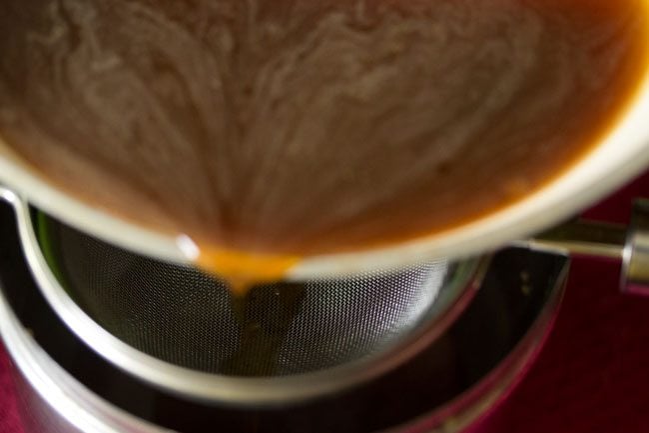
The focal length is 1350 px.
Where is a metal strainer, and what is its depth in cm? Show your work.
Pixel: (238, 331)
Opposite edges: (46, 295), (441, 331)
Size in the image = √((441 - 46)² + (331 - 295)²) = 397 px
Real size ≈ 7.0 cm
Depth = focal length × real size / size in the image = 1350 × 7.0 / 397 = 23.8 cm
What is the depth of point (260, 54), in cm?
22.4
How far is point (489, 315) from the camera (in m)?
0.229
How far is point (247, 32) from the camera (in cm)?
22.7
